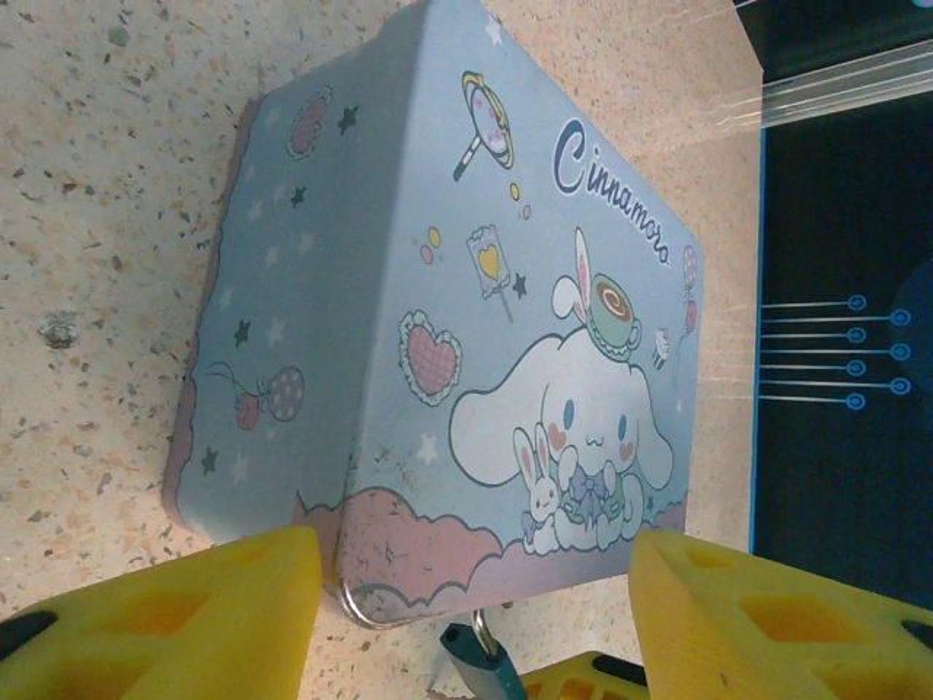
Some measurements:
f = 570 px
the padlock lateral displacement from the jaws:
0.3 cm right
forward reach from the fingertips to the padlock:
4.4 cm
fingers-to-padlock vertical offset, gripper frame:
9.1 cm down
